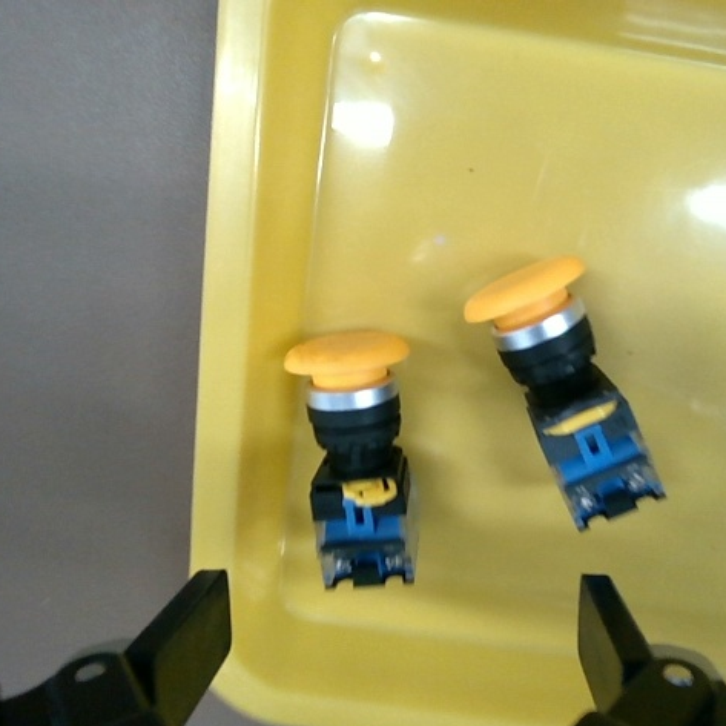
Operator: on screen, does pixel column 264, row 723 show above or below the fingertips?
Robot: below
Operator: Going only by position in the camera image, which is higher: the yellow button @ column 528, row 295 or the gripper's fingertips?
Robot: the yellow button @ column 528, row 295
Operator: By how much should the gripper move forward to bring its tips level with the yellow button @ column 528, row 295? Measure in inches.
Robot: 0.5
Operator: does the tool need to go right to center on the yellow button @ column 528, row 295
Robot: yes
